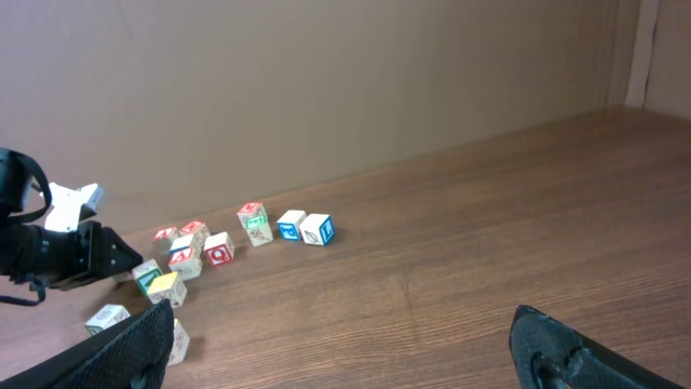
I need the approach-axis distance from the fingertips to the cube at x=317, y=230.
Something like 313 millimetres.
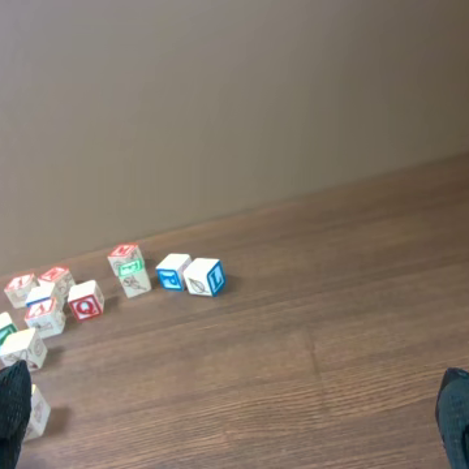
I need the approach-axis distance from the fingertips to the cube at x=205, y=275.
Something like 315 millimetres.
